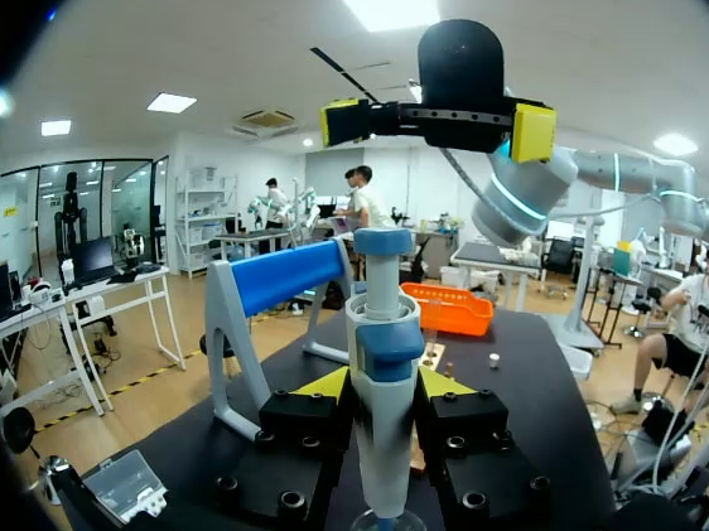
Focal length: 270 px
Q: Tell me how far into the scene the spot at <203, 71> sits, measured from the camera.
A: From where the picture was taken, the spot at <203, 71> is about 192.5 cm away.
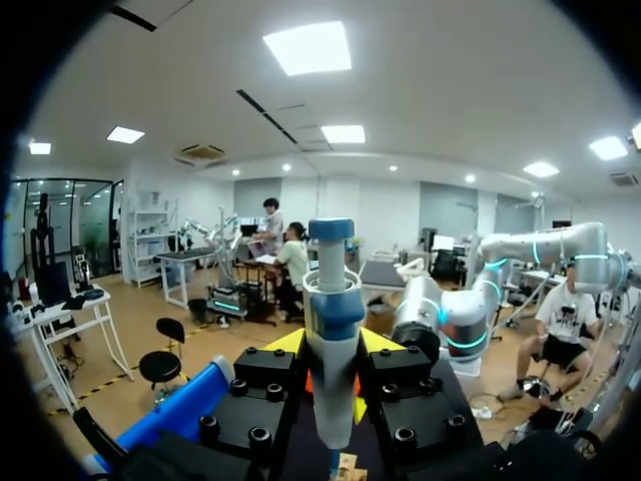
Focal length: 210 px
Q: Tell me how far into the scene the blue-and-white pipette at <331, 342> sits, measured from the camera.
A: From where the picture was taken, the blue-and-white pipette at <331, 342> is about 8.4 cm away.
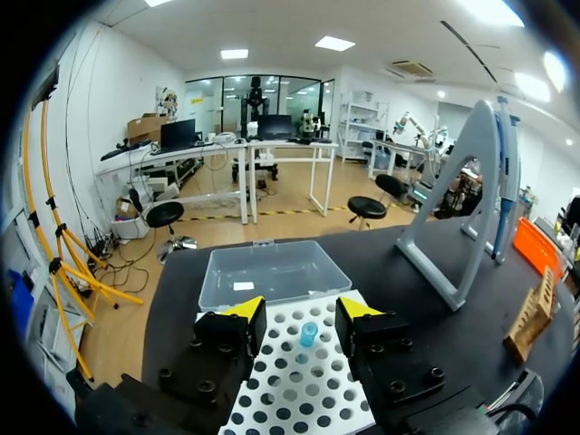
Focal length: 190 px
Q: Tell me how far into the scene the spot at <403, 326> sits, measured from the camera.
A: From where the picture was taken, the spot at <403, 326> is about 6.8 cm away.
